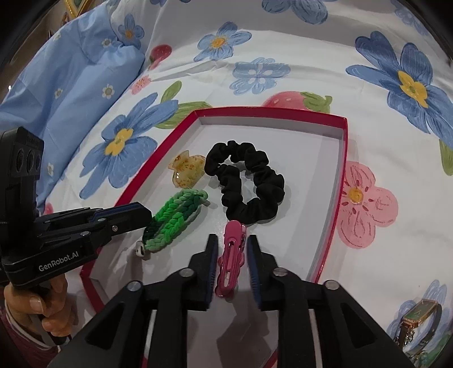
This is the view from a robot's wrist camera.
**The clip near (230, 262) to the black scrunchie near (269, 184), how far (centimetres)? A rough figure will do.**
They're about 7 centimetres apart.

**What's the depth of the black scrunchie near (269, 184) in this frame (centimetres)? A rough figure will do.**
Close to 14 centimetres.

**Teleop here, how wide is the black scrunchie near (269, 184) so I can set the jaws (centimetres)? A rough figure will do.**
It's about 5 centimetres across.

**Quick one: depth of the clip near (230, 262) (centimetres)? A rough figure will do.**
12 centimetres or so.

